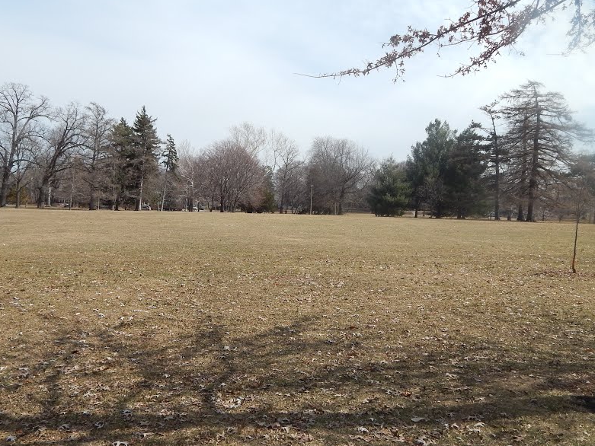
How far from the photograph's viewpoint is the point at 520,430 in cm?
410

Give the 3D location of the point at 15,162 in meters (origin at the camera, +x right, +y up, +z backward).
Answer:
(-31.62, 6.81, -46.19)

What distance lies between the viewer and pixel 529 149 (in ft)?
137

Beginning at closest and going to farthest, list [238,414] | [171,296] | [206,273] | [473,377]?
[238,414], [473,377], [171,296], [206,273]

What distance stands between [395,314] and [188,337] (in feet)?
13.0

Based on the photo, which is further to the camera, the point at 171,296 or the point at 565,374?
the point at 171,296

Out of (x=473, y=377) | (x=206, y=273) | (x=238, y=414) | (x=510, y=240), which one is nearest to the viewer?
(x=238, y=414)

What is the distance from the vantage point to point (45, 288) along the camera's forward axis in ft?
29.9

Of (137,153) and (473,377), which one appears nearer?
(473,377)

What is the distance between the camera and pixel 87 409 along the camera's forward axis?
4.33 metres

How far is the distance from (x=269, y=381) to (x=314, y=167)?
2492 inches

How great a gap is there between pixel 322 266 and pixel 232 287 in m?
3.70

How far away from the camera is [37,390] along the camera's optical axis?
4.69 meters

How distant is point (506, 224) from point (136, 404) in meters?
36.3

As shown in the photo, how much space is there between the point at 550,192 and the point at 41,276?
44094 mm

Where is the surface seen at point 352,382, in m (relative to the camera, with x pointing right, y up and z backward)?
(0.67, -1.96, -5.22)

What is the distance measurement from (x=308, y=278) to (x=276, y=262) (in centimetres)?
242

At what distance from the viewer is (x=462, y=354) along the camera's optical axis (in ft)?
20.7

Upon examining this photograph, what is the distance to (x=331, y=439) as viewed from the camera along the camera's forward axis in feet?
12.8

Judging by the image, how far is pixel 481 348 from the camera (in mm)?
6541

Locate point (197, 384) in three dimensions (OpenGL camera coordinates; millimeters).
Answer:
(-1197, -1933, -5035)

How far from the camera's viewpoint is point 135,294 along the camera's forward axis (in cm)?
907

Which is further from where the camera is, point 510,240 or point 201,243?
point 510,240
